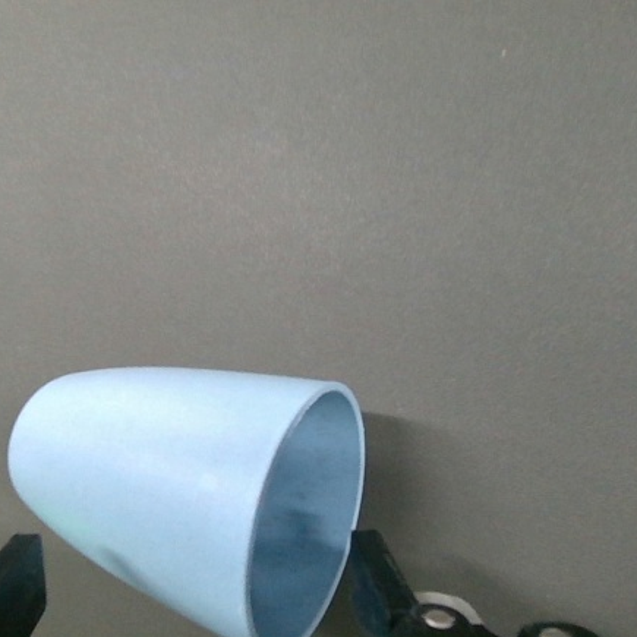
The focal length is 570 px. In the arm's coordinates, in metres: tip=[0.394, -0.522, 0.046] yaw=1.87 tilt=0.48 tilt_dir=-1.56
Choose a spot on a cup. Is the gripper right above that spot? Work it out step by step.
Cup: pixel (158, 483)
Going straight down, the gripper lands at: (198, 572)
Gap right in the image: about 0.000 m
Gap up in the image: about 0.028 m
Image right, in the arm's axes = (cos(yaw), sin(yaw)) = (cos(1.87), sin(1.87)) = (-0.295, 0.956)
Image up, in the arm's axes = (-sin(yaw), cos(yaw)) = (-0.956, -0.295)
Move = gap right * image right + gap up * image up = 0.000 * (-0.295, 0.956) + 0.028 * (-0.956, -0.295) = (-0.027, -0.008) m
Goal = tip + move = (0.394, -0.522) + (-0.027, -0.008) = (0.367, -0.530) m
Length of the move = sqrt((-0.027)^2 + (-0.008)^2) = 0.028 m
Lined up (within 0.02 m)? 0.028 >= 0.02, so no
